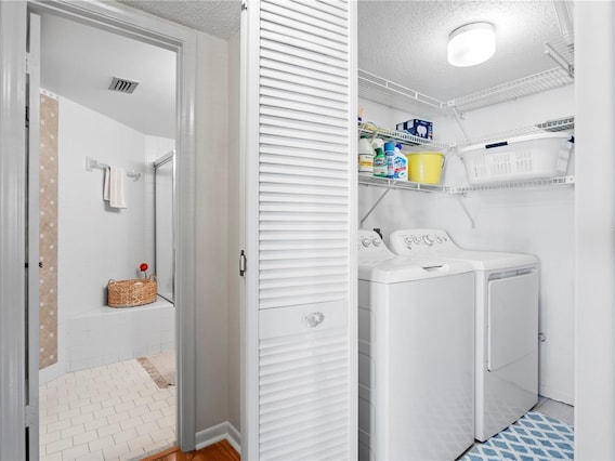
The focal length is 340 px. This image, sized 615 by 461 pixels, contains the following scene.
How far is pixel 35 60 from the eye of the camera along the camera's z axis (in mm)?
1621

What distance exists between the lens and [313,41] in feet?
4.47

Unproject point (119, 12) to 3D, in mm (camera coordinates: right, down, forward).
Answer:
(-931, -1080, 1699)

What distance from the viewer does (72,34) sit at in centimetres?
214

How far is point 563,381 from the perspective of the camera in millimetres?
2418

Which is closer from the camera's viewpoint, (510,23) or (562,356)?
(510,23)

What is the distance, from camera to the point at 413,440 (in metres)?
1.59

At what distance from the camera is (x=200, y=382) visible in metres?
1.96

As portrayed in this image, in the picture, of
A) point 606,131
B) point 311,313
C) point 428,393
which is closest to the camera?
point 606,131

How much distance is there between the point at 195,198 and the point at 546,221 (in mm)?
2418

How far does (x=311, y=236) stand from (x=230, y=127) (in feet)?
3.48

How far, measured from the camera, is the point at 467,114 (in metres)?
2.88

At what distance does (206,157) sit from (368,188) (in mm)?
1232

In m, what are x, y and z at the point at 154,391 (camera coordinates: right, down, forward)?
(-1.20, 1.26, 2.68)

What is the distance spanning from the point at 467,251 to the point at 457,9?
171 centimetres

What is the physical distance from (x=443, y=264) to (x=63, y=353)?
3261 millimetres

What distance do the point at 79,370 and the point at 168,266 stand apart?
1554 millimetres

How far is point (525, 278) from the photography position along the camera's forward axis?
2.25m

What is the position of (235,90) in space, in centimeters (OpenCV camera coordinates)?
(-42, -81, 200)

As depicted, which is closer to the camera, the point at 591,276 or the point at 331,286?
the point at 591,276

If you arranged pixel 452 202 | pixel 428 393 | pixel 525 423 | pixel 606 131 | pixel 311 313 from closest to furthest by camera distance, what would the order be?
pixel 606 131
pixel 311 313
pixel 428 393
pixel 525 423
pixel 452 202

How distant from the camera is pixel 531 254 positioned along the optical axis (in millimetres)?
2492

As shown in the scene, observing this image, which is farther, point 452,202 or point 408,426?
point 452,202
